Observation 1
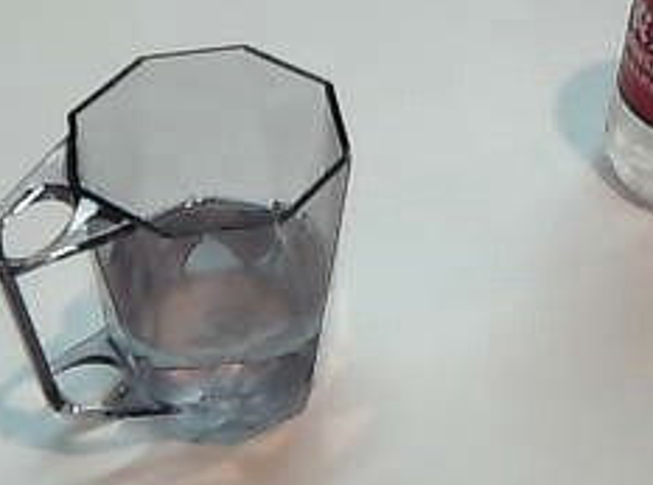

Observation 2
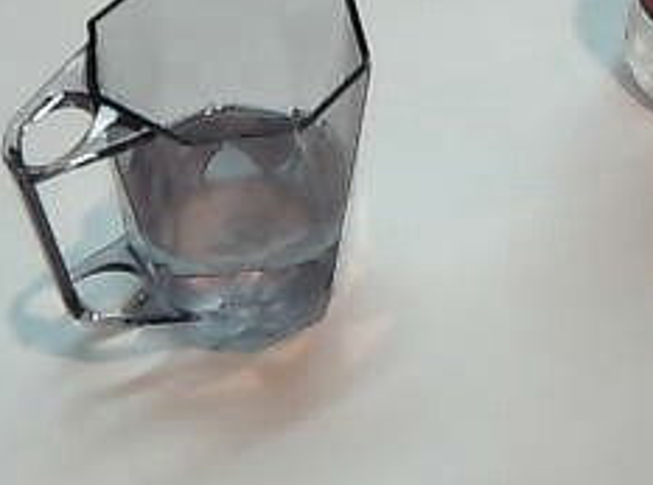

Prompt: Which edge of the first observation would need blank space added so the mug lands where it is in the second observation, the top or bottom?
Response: bottom

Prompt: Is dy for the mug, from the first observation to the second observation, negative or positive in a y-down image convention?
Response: negative

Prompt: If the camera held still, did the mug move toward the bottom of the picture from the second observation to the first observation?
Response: yes

